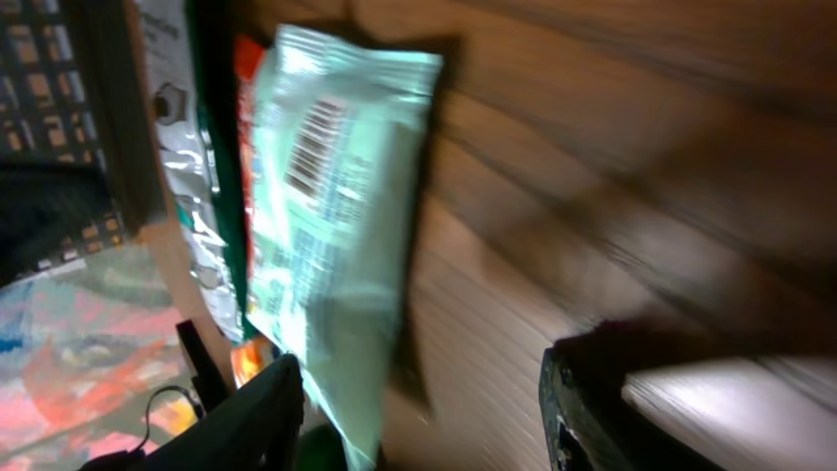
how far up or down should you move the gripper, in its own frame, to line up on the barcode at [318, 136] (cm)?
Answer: up: 4.9 cm
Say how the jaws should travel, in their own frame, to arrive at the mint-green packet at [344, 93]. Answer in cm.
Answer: left: 1.7 cm, up: 5.9 cm, forward: 3.5 cm
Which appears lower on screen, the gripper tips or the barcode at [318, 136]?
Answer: the gripper tips
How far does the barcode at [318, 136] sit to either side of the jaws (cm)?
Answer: left: 2.4 cm
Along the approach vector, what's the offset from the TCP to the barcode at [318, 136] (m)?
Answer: 0.033 m
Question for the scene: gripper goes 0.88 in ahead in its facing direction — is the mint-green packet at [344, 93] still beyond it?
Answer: yes
